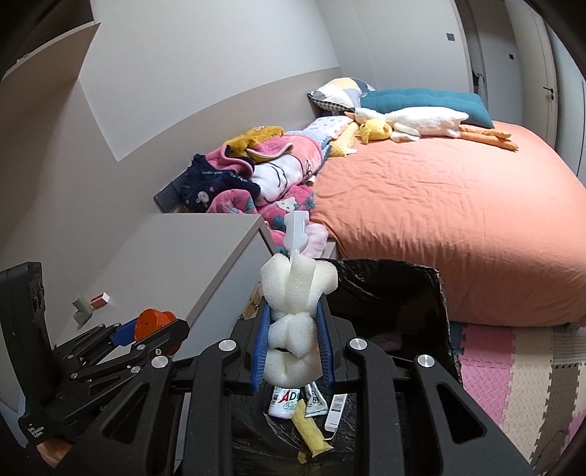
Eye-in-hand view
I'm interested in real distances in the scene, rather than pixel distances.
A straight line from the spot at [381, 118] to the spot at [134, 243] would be one hundred forty-two centimetres long.
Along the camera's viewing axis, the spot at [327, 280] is twelve centimetres out.
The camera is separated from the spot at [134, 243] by fifty-two centimetres.
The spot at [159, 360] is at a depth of six centimetres.
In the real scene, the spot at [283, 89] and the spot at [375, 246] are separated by one hundred fourteen centimetres, point to point.
